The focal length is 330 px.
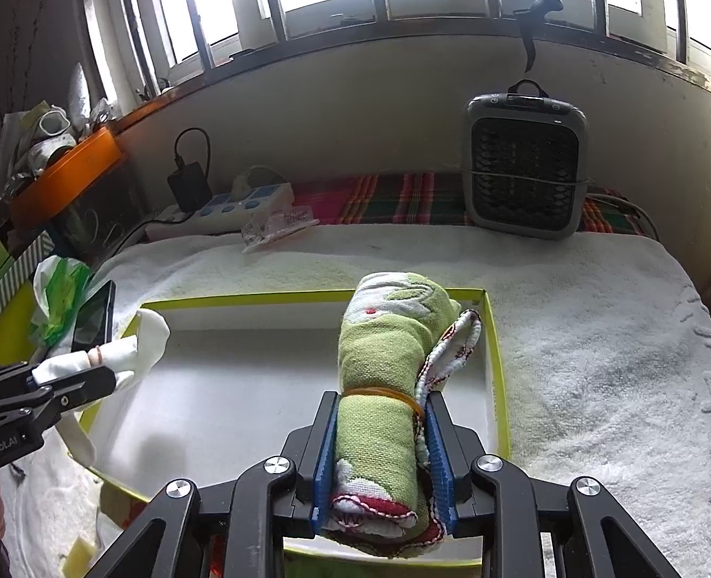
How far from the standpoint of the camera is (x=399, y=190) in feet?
1.323

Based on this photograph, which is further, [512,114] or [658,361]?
[512,114]

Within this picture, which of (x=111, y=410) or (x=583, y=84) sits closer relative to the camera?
(x=111, y=410)

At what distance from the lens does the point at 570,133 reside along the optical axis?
20.3 cm

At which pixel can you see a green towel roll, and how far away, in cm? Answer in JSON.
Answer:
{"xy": [386, 345], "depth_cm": 11.3}

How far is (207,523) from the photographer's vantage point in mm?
59

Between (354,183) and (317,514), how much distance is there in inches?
16.68

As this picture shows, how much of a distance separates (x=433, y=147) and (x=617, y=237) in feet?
0.847

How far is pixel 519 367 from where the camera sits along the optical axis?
178mm

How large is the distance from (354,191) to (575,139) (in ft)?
0.920

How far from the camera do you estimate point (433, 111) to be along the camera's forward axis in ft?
1.226

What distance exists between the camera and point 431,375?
0.369ft

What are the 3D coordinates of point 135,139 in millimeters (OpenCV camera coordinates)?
(-431, -300, 493)

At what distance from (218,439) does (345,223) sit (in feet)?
0.840

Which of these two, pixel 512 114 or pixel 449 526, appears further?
pixel 512 114

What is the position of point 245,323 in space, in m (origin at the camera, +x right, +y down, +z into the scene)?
(-0.083, 0.025, 0.240)

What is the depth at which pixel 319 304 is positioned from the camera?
21.7cm

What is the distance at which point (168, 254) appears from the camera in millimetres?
384
